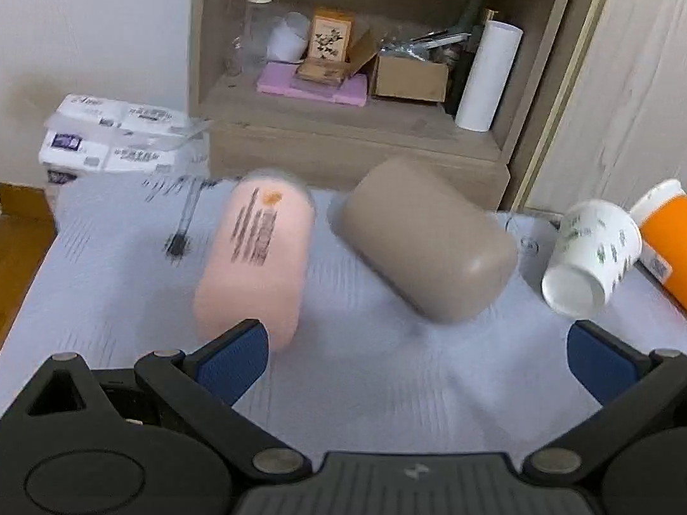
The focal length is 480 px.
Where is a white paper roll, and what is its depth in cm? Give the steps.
Location: (490, 75)
Endpoints: (469, 71), (507, 83)
Size in the image = √((507 - 469)² + (83 - 71)²) = 40 px
Actual size ≈ 6.0 cm
Depth = focal length · actual size / size in the image = 480 · 6.0 / 40 = 72.0 cm
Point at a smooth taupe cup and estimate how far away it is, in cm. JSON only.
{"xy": [430, 243], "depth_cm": 28.6}
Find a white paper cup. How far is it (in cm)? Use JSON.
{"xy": [592, 256], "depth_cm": 32.5}
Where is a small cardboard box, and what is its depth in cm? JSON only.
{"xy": [411, 78], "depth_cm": 73.3}
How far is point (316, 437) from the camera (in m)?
0.229
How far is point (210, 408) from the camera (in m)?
0.072
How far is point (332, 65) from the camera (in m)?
0.736
